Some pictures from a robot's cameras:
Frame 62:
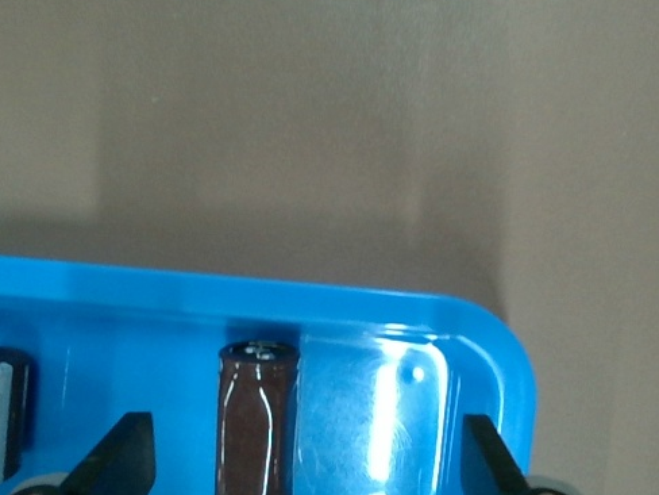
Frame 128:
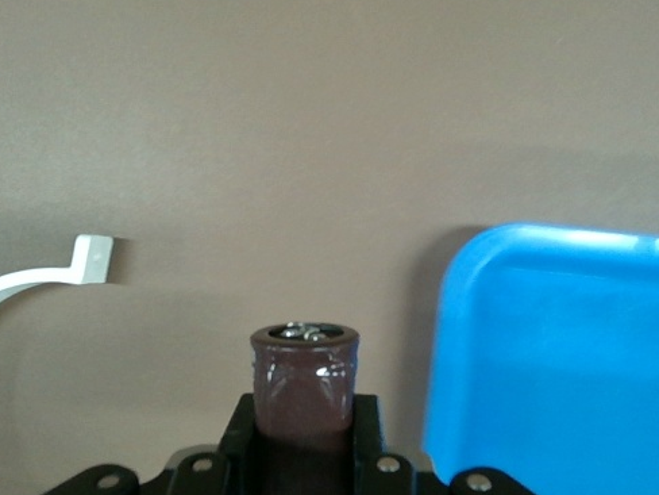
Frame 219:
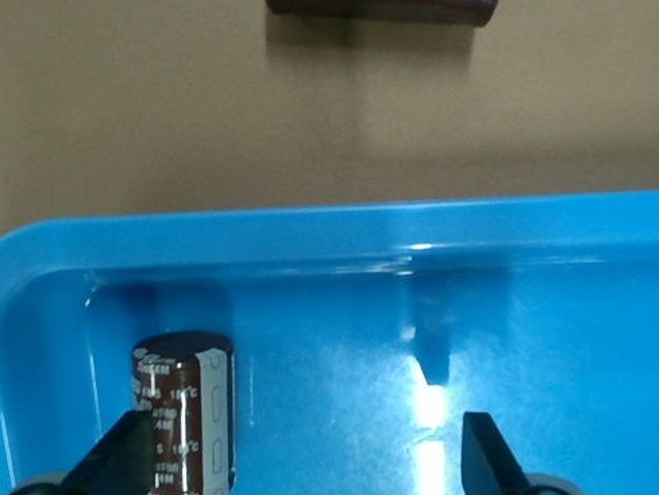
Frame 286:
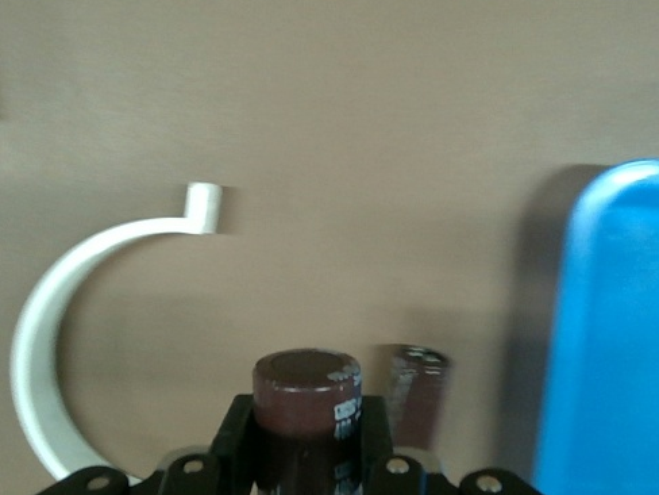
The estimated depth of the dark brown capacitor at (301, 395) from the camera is 13 centimeters.
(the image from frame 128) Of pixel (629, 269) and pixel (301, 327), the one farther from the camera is pixel (629, 269).
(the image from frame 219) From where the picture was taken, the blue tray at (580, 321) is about 17 centimeters away.
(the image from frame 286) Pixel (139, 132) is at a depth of 27 centimeters.
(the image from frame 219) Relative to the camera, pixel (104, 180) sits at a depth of 17 centimeters.
